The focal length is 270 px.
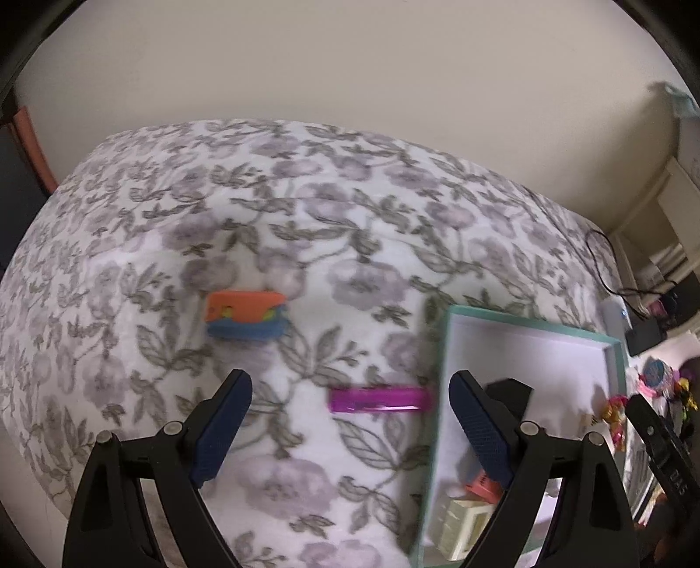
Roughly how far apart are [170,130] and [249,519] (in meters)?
0.639

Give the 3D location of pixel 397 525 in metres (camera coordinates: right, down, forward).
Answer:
(0.038, 0.180, 0.156)

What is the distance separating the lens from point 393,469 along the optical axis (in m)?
0.180

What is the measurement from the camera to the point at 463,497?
16.5 centimetres

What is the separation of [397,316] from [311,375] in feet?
0.300

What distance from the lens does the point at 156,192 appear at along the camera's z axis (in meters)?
0.292

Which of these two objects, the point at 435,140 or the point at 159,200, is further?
the point at 435,140

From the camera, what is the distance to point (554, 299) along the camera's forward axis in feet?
0.876

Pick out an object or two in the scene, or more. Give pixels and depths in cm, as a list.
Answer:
- white cover (306, 227): 27.3 cm
- orange-over-blue block (246, 315): 20.7 cm
- magenta bar (379, 400): 19.5 cm

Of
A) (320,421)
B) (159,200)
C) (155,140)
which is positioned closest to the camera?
(320,421)

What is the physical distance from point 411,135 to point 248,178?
0.275 m

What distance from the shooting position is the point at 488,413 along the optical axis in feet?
0.254

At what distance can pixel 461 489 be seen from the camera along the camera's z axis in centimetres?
17.0

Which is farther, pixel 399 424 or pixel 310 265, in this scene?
pixel 310 265

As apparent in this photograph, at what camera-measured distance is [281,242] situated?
0.865 ft

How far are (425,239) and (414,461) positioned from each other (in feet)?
0.732

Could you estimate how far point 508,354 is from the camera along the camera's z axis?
0.228 meters

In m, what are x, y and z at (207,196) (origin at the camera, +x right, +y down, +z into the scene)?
(-0.180, -0.132, 0.289)
